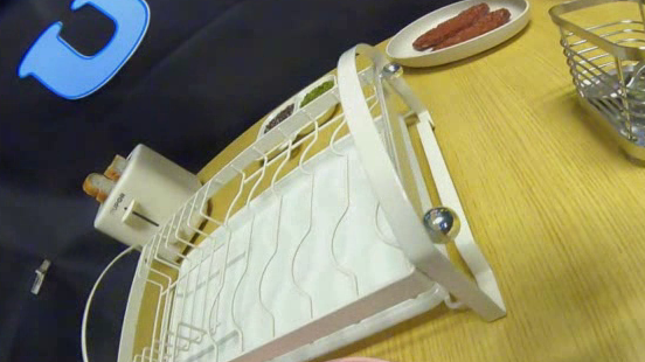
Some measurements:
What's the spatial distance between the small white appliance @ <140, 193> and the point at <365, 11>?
20.5 inches
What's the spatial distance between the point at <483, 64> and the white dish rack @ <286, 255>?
11.7 inches
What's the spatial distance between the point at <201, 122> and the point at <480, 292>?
30.3 inches
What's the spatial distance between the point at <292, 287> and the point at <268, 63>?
22.8 inches
